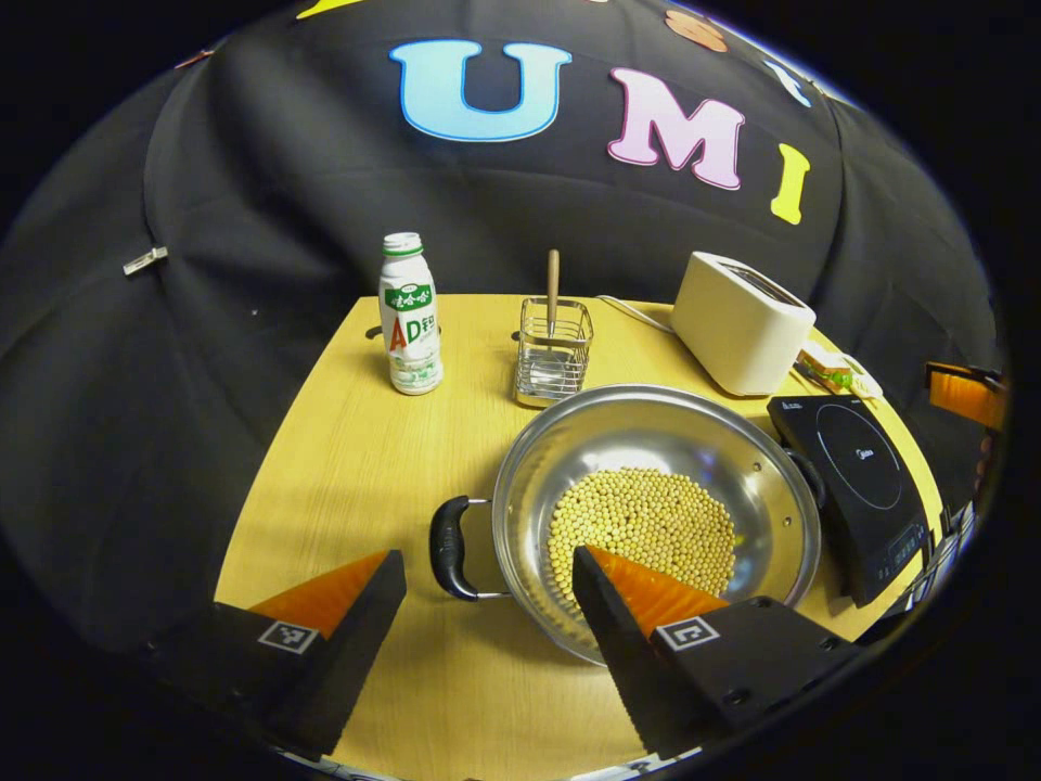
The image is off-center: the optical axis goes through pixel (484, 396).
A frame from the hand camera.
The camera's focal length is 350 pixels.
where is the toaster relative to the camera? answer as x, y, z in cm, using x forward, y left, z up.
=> [35.5, -34.3, 11.3]
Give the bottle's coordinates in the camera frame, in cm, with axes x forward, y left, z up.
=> [32.9, 7.1, 9.3]
